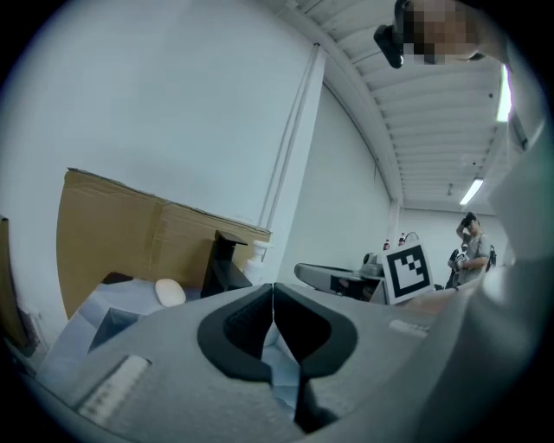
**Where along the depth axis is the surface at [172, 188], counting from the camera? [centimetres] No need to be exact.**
28

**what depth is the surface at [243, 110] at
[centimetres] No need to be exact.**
36

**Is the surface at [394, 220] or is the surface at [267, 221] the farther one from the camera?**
surface at [394, 220]

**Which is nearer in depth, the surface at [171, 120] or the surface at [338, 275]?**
surface at [338, 275]

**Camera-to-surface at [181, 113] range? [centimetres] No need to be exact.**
26

